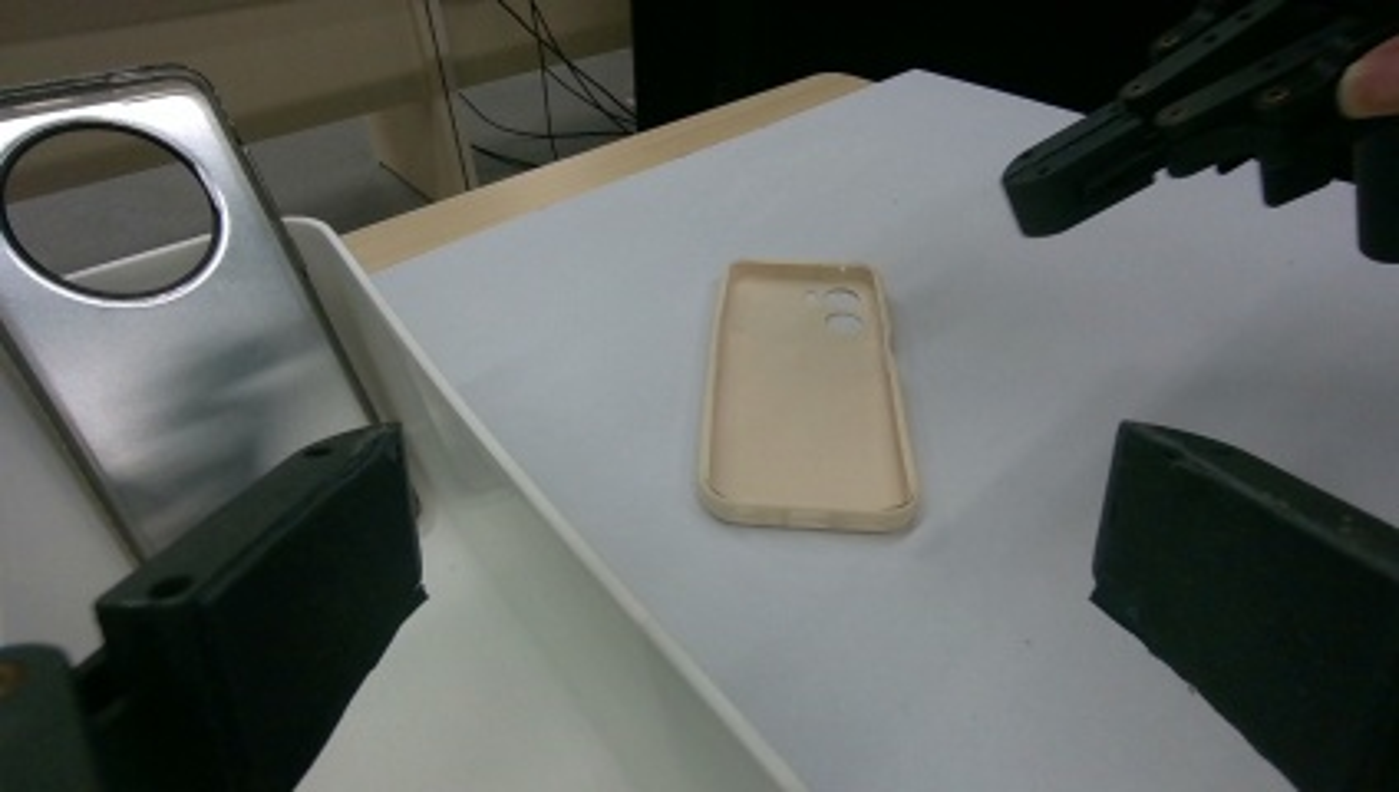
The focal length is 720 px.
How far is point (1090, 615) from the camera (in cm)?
23.4
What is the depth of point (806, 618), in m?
0.234
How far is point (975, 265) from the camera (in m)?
0.395
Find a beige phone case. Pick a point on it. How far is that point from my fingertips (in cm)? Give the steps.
Where the fingertips would meet: at (759, 443), depth ≈ 11.4 cm
Beige phone case: at (803, 433), depth ≈ 29.7 cm
Forward = object depth − fingertip depth = 29.7 − 11.4 = 18.3 cm
Right of the fingertips ≈ 3.4 cm
Down from the fingertips ≈ 0.8 cm
Total distance = √(forward² + right² + down²) = √(18.3² + 3.4² + 0.8²) = 18.6 cm
